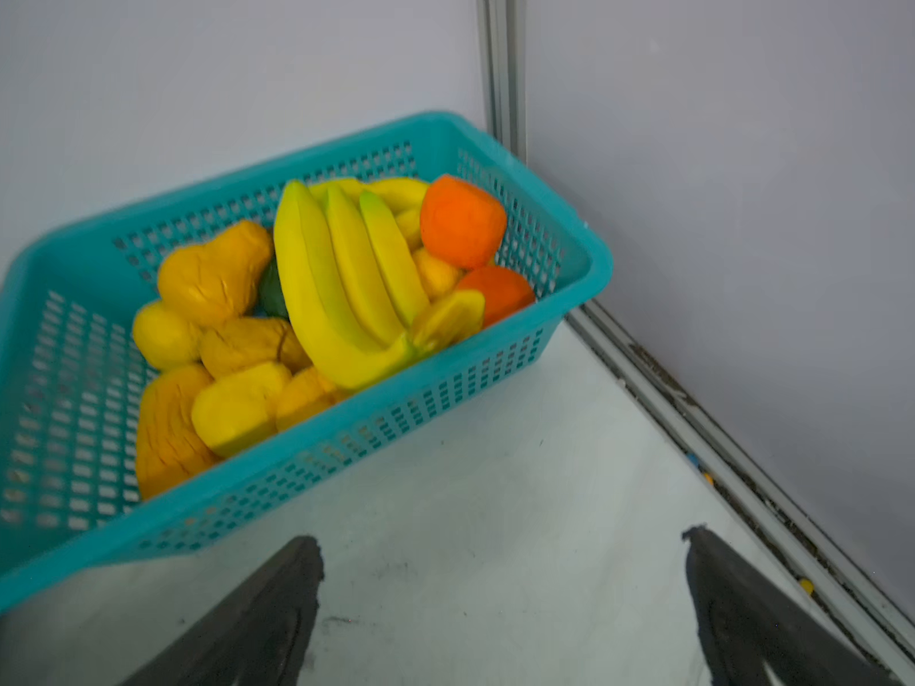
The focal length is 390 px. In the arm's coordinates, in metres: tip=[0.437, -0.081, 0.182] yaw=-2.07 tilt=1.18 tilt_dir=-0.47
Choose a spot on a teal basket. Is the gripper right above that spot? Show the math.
Teal basket: at (52, 515)
Going straight down, the gripper lands at: (517, 627)
Offset right in the picture ~ -0.231 m
Offset up in the picture ~ 0.040 m
Picture right, in the arm's axes = (cos(yaw), sin(yaw)) = (cos(-2.07), sin(-2.07)) = (-0.479, -0.878)
Picture up, in the arm's axes = (-sin(yaw), cos(yaw)) = (0.878, -0.479)
Move = offset right * picture right + offset up * picture up = -0.231 * (-0.479, -0.878) + 0.040 * (0.878, -0.479) = (0.146, 0.184) m
New position = tip + move = (0.437, -0.081) + (0.146, 0.184) = (0.583, 0.103) m
Length of the move = sqrt(0.146**2 + 0.184**2) = 0.235 m
Lined up (within 0.02 m)? 0.235 >= 0.02, so no
